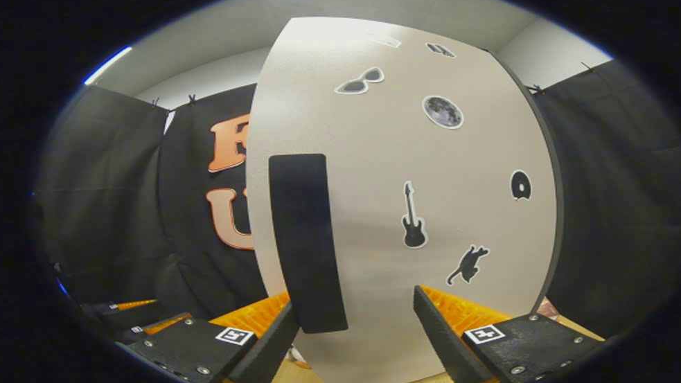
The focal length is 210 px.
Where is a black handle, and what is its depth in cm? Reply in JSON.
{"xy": [305, 242], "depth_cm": 11.6}
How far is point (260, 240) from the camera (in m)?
0.142
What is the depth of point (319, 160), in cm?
11.3
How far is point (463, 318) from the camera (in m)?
0.090
